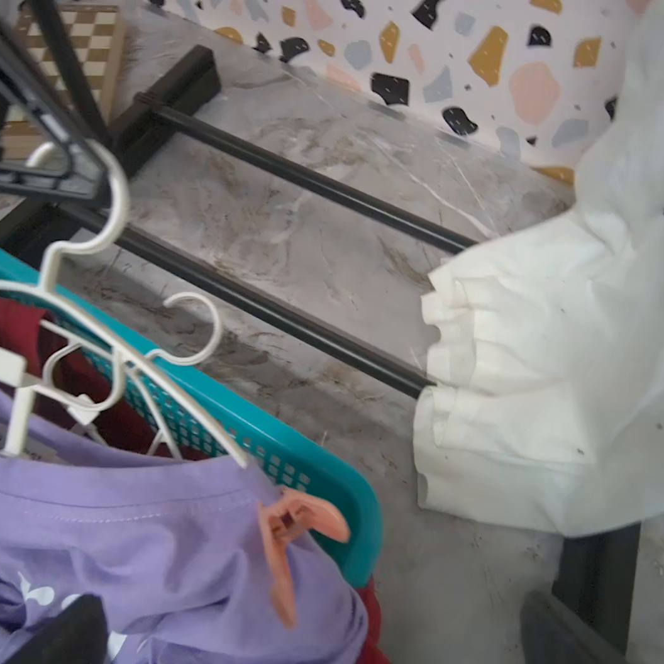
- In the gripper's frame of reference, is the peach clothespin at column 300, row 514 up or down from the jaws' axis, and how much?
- Down 4.7 centimetres.
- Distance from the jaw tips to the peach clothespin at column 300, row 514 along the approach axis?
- 7.9 centimetres.
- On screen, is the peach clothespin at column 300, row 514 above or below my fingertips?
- Above.
